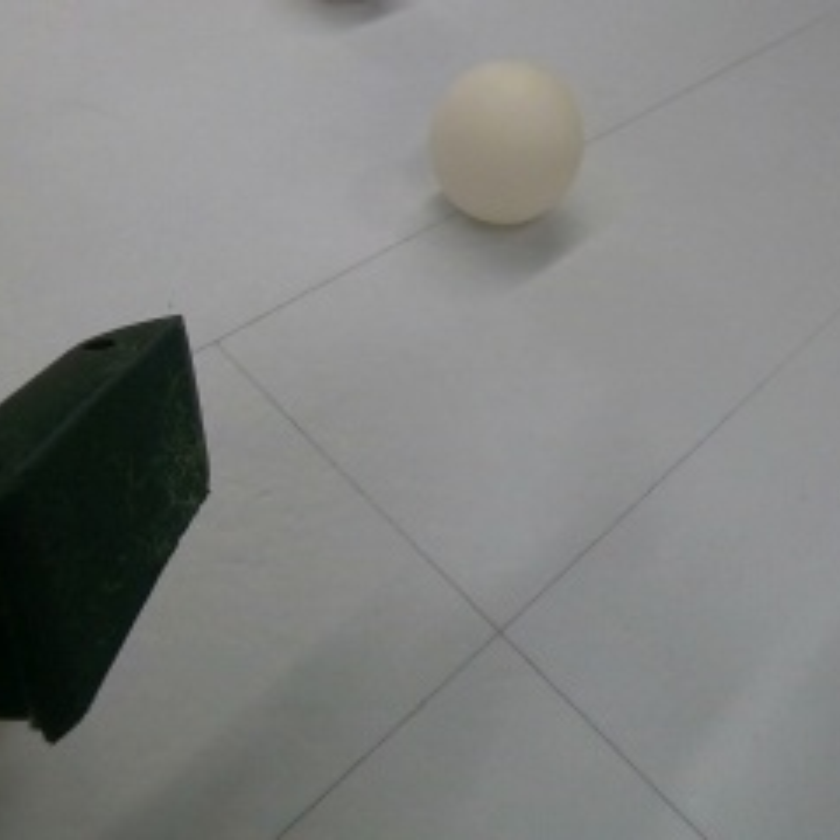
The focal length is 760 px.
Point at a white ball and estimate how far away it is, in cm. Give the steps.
Location: (509, 127)
Endpoints: (507, 64), (507, 222)
Size in pixels = 222 - 64 = 158 px
True size: about 3.7 cm
Distance = focal length * true size / size in pixels = 760 * 3.7 / 158 = 17.8 cm
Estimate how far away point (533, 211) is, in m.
0.194
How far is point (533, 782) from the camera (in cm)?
12.2
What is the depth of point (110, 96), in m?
0.226
